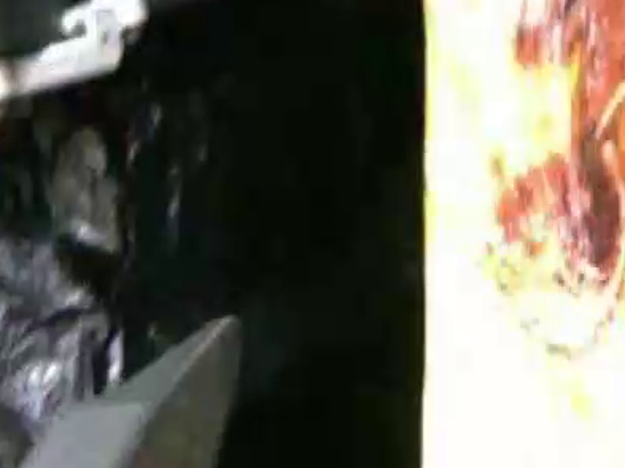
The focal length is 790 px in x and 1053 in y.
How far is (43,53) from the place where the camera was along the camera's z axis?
0.646ft

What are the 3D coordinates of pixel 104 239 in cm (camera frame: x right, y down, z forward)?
(-5.3, 0.1, 22.1)

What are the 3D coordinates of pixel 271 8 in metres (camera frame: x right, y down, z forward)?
(-0.012, -0.056, 0.268)

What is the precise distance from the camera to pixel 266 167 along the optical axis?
0.27 meters

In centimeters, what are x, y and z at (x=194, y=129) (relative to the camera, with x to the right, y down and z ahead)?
(-3.4, -2.3, 24.8)

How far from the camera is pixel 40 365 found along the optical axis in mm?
195

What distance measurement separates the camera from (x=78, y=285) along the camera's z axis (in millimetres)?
209

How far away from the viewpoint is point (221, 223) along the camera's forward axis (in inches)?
10.04

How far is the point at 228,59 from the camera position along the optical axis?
0.845ft

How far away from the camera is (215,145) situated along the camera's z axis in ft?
0.83

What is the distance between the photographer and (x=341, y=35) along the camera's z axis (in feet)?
0.94

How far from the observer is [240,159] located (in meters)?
0.26
